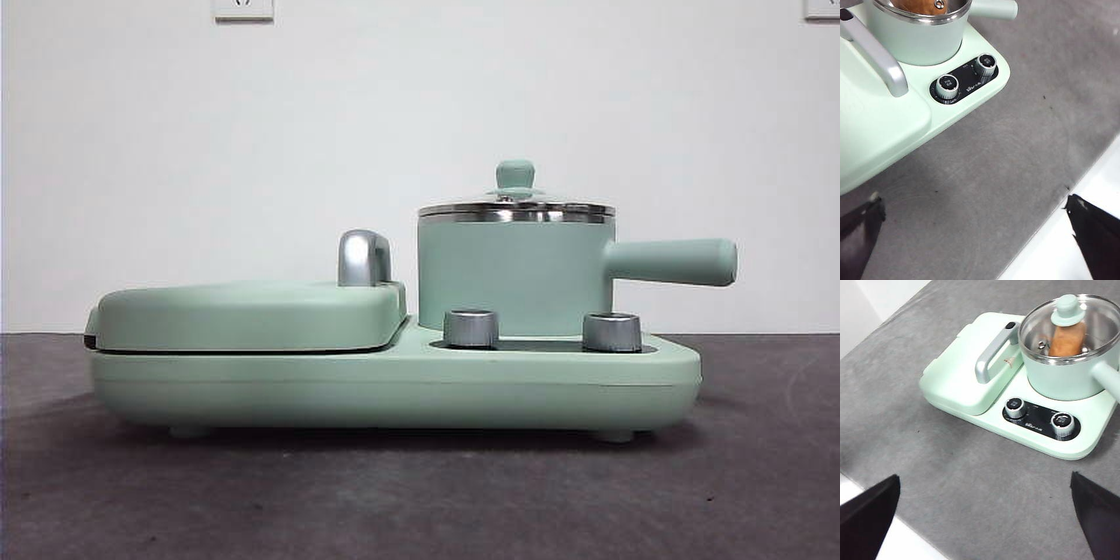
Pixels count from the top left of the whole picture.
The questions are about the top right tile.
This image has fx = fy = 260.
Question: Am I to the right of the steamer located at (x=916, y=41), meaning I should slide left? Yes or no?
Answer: yes

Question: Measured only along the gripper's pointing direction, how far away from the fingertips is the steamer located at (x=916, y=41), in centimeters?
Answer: roughly 28.8 cm

